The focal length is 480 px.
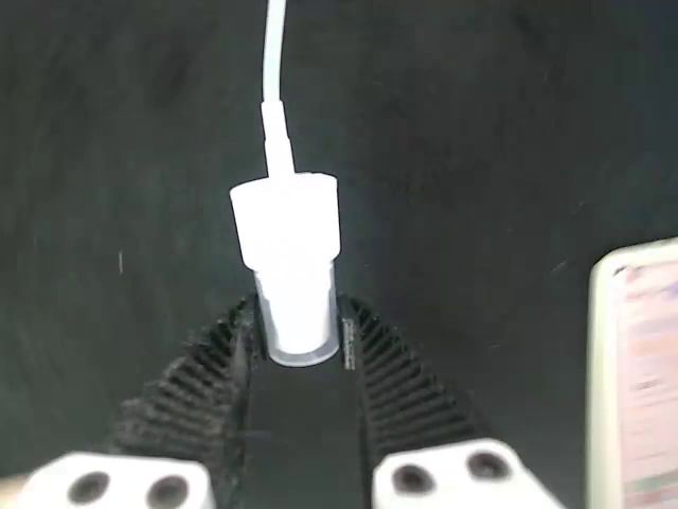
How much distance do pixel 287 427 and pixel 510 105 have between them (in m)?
0.155

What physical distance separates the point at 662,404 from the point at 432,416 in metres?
0.188

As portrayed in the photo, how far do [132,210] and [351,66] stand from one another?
9.3cm

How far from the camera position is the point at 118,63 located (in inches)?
6.30

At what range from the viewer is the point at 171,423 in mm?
88

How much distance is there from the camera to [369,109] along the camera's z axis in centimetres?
17.5

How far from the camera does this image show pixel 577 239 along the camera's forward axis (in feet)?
0.647

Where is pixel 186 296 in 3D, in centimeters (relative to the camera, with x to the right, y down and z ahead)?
(-5.5, 1.8, 17.9)

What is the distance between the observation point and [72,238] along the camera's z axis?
0.169m

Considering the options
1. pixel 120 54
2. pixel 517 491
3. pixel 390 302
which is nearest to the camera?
pixel 517 491

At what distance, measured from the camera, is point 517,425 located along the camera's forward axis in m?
0.212

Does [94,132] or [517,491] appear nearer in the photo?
[517,491]

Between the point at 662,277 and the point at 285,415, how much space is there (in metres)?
0.171

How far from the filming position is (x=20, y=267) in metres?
0.168

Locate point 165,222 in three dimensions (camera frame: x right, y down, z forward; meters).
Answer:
(-0.060, -0.010, 0.173)

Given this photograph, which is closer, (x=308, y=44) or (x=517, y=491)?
(x=517, y=491)

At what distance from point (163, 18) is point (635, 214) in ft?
0.638

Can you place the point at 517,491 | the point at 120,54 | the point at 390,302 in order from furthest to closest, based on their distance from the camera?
the point at 390,302 → the point at 120,54 → the point at 517,491

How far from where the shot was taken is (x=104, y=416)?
18.4 centimetres

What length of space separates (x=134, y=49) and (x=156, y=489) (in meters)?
0.140

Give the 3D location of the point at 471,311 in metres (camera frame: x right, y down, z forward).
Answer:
(0.057, 0.025, 0.197)

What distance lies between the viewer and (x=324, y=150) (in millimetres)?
175
